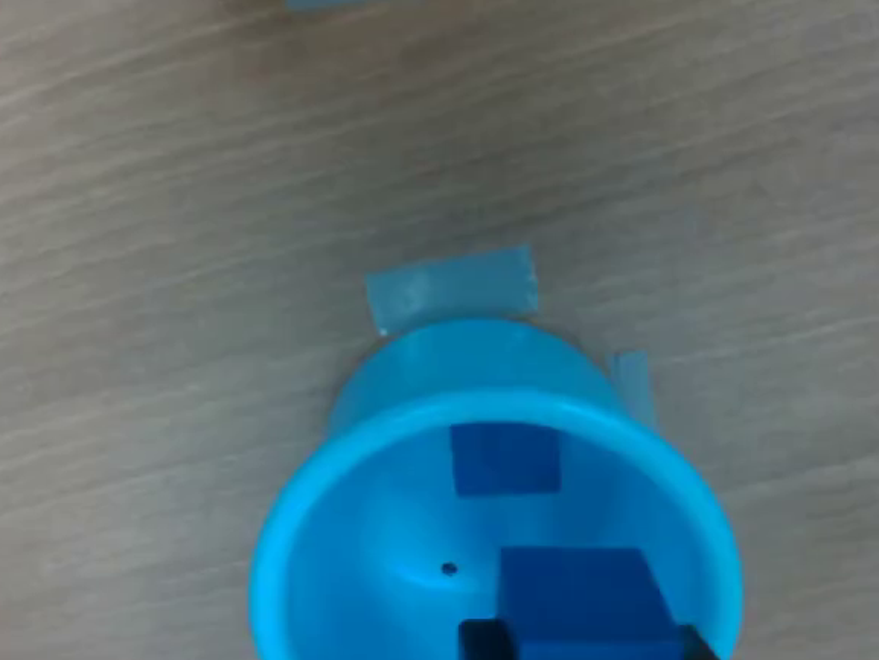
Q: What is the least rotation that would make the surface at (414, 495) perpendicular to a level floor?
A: approx. 88°
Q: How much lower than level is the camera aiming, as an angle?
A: approx. 71°
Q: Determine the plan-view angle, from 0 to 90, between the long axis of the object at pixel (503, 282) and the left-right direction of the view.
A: approx. 9°
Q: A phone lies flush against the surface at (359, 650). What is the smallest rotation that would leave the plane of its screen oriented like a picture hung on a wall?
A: approx. 2°
